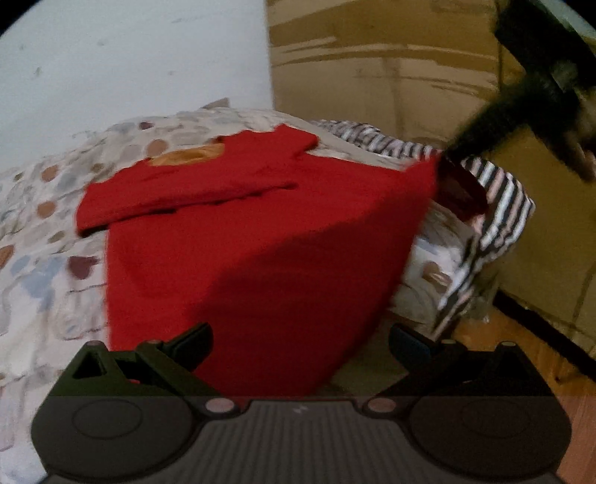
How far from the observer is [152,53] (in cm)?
101.6

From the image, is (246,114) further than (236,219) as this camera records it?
Yes

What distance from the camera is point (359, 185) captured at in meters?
0.33

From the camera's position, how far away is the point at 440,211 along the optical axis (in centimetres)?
27.1

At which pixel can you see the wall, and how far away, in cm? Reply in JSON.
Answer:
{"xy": [130, 56], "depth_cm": 95.3}

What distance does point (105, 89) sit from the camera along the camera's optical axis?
97.3 cm

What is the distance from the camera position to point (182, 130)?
0.62m

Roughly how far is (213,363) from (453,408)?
0.522 feet

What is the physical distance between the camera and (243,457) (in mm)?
41

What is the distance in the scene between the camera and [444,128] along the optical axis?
30.03 inches

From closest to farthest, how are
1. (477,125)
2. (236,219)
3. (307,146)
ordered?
1. (477,125)
2. (236,219)
3. (307,146)

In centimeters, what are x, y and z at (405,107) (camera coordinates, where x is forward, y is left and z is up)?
(85.2, -38.0, 55.7)

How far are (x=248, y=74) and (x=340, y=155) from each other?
133.1 centimetres

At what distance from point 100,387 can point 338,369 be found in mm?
157

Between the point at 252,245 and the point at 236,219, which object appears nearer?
the point at 252,245

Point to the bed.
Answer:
[37, 260]

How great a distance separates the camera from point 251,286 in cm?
22.2

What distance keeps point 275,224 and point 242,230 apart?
3.5 centimetres

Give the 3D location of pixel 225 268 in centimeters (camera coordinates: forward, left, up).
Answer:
(24.3, 6.9, -0.9)
